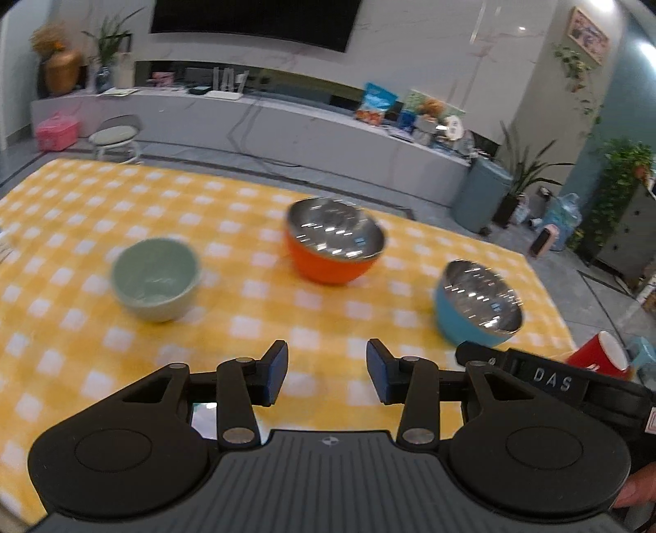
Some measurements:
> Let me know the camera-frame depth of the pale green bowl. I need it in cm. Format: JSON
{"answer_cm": 28.8}
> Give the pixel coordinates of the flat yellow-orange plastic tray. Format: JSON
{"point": null}
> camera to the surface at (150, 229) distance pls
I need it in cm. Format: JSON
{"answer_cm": 36.1}
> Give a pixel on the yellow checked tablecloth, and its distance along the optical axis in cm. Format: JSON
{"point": [254, 323], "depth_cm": 30.3}
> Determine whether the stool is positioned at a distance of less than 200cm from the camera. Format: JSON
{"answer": true}
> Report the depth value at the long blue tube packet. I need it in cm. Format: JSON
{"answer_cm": null}
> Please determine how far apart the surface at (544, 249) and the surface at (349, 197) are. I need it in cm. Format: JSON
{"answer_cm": 127.8}
